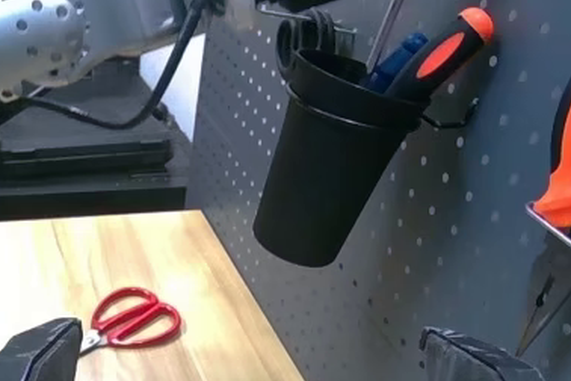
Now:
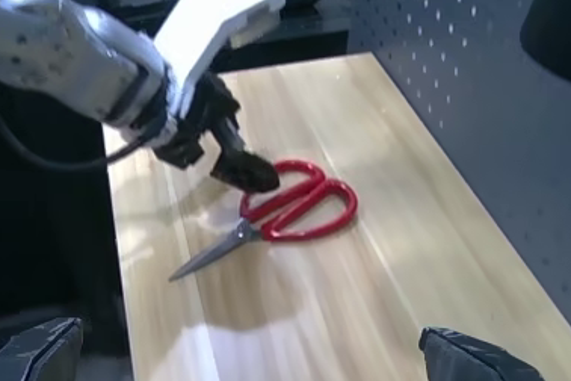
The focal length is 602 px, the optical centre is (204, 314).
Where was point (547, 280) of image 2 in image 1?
out of view
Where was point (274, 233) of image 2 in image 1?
[116, 341]
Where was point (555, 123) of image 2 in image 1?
[307, 273]
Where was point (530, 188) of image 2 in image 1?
[297, 316]
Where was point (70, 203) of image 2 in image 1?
out of view
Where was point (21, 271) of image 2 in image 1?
out of view
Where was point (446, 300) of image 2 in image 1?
out of view
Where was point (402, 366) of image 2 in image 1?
out of view
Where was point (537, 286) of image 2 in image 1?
out of view
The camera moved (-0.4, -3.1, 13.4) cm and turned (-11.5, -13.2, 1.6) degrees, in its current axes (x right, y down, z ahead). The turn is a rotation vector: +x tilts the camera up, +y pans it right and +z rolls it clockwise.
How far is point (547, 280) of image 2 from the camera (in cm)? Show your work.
Same point in image 1: out of view, so can't triangulate
Depth ≈ 41.5 cm
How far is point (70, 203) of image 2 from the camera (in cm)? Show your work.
Same point in image 1: out of view, so can't triangulate
Depth ≈ 84.0 cm
